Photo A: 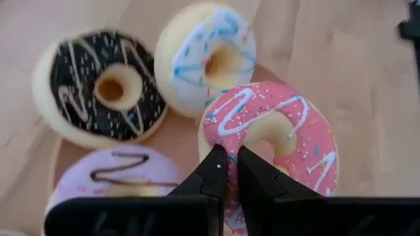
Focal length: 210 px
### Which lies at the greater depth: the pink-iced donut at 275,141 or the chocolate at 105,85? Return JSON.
{"result": "chocolate"}

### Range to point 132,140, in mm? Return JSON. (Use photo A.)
{"result_mm": 146}

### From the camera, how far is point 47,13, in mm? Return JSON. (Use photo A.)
{"result_mm": 212}

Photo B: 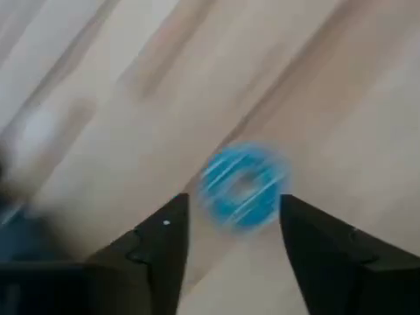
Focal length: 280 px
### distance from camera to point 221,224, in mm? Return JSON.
{"result_mm": 173}

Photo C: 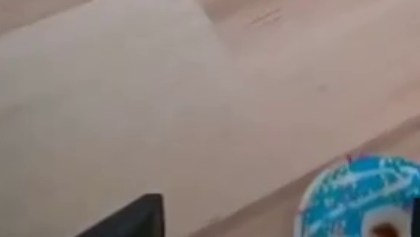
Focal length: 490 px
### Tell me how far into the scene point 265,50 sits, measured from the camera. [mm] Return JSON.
{"result_mm": 171}

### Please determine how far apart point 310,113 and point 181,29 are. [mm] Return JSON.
{"result_mm": 55}

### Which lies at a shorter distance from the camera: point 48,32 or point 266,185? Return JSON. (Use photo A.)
{"result": "point 266,185"}

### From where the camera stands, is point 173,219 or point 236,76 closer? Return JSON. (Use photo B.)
{"result": "point 173,219"}

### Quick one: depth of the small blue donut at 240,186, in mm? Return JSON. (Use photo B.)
{"result_mm": 157}

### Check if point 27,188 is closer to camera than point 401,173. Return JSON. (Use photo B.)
{"result": false}

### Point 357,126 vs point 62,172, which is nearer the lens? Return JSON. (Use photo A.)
{"result": "point 62,172"}

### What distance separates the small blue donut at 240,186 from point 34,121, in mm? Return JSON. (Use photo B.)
{"result_mm": 180}

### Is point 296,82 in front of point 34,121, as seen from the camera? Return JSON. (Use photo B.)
{"result": true}

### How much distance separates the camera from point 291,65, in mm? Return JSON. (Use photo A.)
{"result_mm": 229}

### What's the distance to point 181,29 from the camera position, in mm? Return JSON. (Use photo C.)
{"result_mm": 176}

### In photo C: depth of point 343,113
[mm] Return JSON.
{"result_mm": 159}

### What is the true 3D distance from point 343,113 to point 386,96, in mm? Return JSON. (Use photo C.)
{"result_mm": 17}

